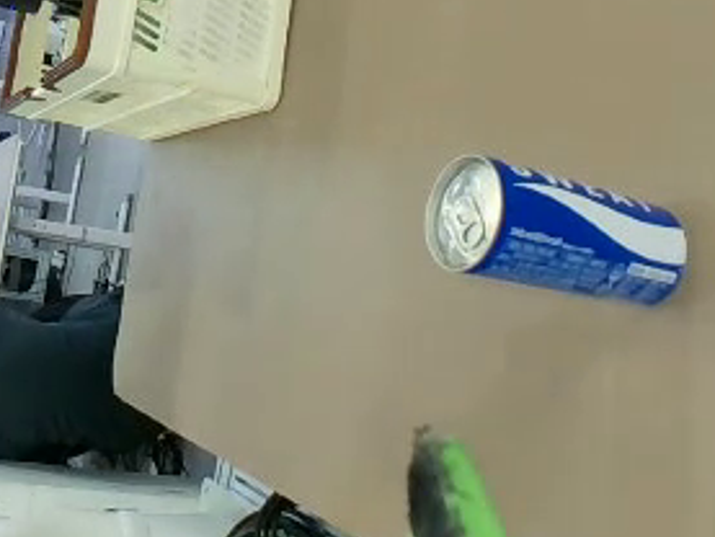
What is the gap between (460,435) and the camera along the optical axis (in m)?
0.595

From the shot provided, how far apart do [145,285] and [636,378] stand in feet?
2.518

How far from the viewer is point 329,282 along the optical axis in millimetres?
765

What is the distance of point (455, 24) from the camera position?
0.660 metres

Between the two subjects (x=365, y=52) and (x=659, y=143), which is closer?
(x=659, y=143)

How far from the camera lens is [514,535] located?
21.10 inches

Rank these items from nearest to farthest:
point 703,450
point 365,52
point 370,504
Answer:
1. point 703,450
2. point 370,504
3. point 365,52

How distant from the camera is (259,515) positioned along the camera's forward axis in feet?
3.118

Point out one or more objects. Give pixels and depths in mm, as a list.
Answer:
- blue can [558, 228]: 411 mm

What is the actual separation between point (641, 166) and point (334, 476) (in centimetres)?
35.0

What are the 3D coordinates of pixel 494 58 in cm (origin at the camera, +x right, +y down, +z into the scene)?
(9.5, -14.0, 61.7)

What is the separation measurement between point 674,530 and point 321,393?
36.2 centimetres

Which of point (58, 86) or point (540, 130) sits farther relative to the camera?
point (58, 86)

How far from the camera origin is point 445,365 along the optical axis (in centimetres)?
61.9

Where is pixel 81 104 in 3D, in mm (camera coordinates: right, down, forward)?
(-296, -178, 964)

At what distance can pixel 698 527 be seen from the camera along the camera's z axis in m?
0.429

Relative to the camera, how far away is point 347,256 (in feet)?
2.447

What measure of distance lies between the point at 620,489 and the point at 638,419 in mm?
38
